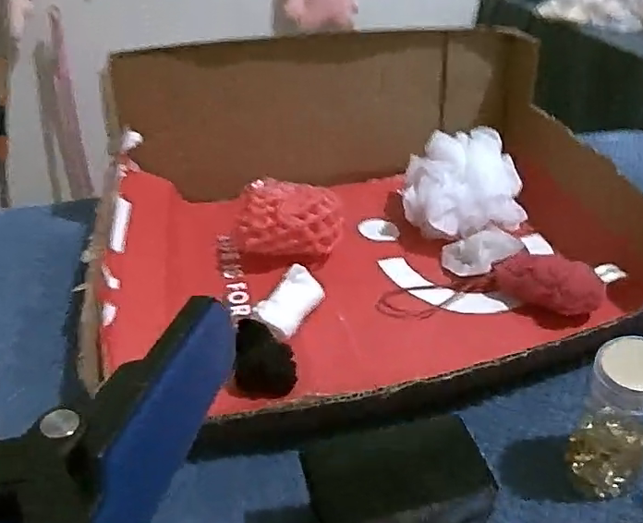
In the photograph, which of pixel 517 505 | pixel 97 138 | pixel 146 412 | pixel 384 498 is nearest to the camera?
pixel 146 412

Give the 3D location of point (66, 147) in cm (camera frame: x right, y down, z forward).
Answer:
(-64.3, -24.8, 130.3)

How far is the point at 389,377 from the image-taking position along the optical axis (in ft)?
1.057

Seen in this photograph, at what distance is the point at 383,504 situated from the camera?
195mm

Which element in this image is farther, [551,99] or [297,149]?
[551,99]

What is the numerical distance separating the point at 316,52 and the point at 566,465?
34.9cm

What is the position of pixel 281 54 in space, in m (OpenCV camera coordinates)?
(-0.035, -0.160, 0.430)

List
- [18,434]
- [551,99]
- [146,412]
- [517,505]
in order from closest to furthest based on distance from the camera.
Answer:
[146,412]
[517,505]
[18,434]
[551,99]

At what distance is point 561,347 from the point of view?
0.291 meters

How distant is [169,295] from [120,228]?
0.062 m

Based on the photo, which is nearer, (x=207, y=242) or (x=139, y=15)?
(x=207, y=242)

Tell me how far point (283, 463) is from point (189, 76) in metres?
0.294

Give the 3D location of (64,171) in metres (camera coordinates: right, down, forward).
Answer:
(-0.665, -0.195, 1.344)

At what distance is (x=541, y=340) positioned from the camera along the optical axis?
0.341 metres

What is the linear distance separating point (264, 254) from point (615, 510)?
293 mm

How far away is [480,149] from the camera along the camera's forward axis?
41.5 cm

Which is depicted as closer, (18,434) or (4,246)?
(18,434)

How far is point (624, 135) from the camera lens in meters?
0.597

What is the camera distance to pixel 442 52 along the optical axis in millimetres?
455

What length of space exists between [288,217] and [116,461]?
314 millimetres

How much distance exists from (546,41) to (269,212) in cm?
96.0

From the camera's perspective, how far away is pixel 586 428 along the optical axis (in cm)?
23.9

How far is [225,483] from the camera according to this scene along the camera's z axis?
272 millimetres
